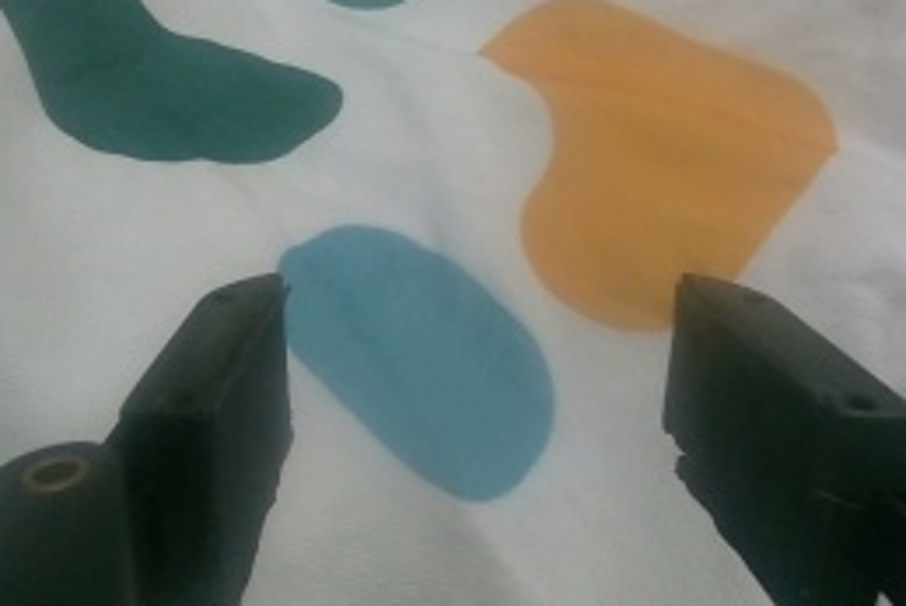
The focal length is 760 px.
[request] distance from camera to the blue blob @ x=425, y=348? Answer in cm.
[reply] 16.5 centimeters
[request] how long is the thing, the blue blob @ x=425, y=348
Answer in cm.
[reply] 7.0 centimeters
